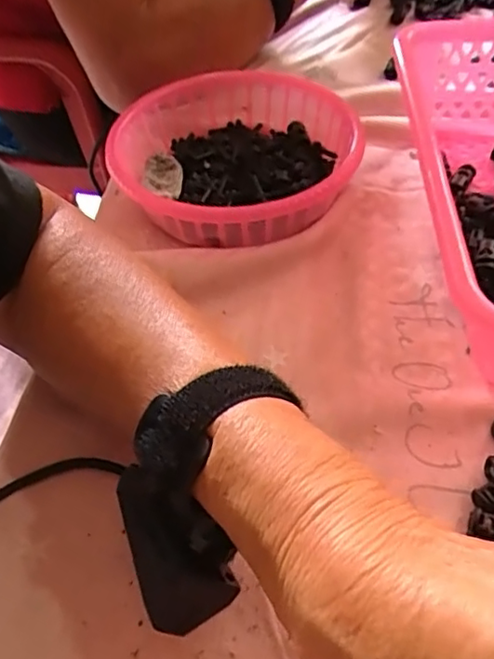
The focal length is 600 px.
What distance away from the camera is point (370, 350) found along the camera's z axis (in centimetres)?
34.3

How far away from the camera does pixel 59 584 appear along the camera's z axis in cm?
26.8

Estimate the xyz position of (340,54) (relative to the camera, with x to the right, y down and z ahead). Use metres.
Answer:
(0.087, -0.256, 0.566)

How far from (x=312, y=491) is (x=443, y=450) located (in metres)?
0.139

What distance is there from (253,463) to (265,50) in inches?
19.53

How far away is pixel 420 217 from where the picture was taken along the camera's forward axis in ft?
1.360

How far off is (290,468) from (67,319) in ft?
0.427

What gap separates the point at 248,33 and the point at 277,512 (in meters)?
0.479

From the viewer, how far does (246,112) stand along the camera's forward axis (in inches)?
18.93

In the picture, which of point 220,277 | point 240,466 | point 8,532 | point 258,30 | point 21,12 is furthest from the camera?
point 21,12

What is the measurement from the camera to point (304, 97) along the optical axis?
45.3cm

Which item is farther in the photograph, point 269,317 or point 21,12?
point 21,12

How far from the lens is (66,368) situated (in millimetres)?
283

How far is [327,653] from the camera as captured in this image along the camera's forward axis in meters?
0.158

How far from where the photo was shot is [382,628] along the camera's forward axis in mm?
150

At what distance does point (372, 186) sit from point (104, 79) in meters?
0.244

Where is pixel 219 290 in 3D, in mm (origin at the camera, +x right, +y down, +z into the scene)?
(-18, -24, 381)

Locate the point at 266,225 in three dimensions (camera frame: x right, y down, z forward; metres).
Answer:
(0.012, -0.064, 0.372)

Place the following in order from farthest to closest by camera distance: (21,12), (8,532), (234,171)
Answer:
1. (21,12)
2. (234,171)
3. (8,532)

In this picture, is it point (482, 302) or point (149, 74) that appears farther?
point (149, 74)

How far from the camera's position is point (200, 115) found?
484 mm

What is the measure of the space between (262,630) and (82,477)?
0.115 m

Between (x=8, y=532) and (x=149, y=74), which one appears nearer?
(x=8, y=532)
